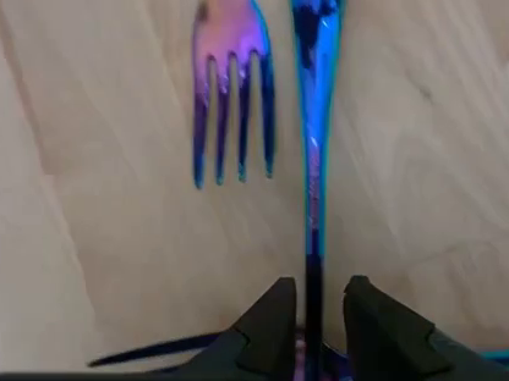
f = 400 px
Going from the top of the image toward the bottom, which do you get to later: the slim blue utensil handle at (316,183) or the purple fork at (230,31)?
The slim blue utensil handle.

In a photo editor, should I drag the slim blue utensil handle at (316,183) left or right to bring it horizontally closer to the purple fork at (230,31)?
Left.

Suppose someone rolled the slim blue utensil handle at (316,183) directly at the purple fork at (230,31). Would it head toward the right or left of the photo?
Left.

Which of the purple fork at (230,31) or the slim blue utensil handle at (316,183) would a wiper moving upward from the image's bottom border reach sooner?
The slim blue utensil handle.

